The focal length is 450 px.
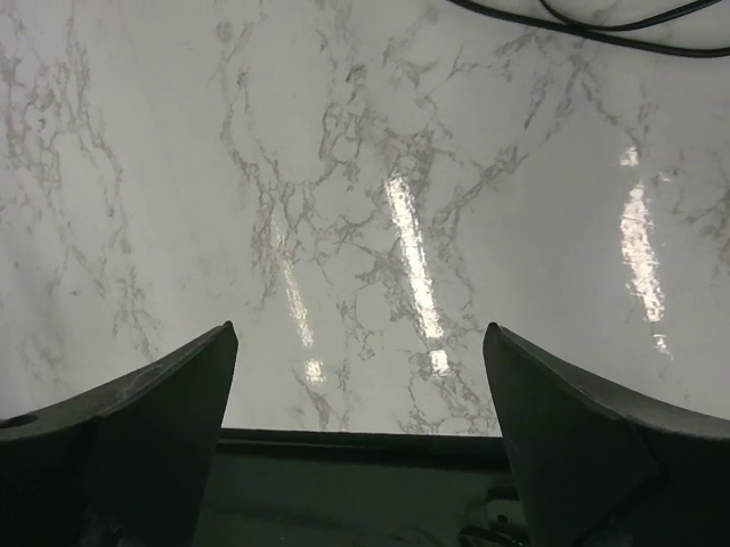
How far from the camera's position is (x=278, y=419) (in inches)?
13.78

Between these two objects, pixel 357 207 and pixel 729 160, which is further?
pixel 357 207

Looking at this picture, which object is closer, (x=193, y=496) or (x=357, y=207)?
(x=193, y=496)

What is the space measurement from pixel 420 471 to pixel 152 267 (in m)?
0.261

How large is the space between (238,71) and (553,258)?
220mm

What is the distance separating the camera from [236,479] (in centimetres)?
38.6

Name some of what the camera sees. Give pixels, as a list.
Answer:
- black cable (593, 32)

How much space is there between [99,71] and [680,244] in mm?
392

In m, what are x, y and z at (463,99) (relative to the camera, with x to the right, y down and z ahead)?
(0.052, -0.090, 0.228)

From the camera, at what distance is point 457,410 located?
28.0 centimetres

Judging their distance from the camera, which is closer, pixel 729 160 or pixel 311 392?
pixel 729 160

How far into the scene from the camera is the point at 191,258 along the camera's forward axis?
13.47 inches

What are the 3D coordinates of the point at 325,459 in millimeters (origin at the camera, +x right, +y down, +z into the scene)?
(-28, 140, 336)

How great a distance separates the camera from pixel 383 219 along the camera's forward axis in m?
0.265

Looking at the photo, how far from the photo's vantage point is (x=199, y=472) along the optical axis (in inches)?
4.63

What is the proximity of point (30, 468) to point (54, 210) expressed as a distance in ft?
1.387

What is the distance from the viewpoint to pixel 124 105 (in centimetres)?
32.8

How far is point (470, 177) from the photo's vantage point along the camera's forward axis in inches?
9.34
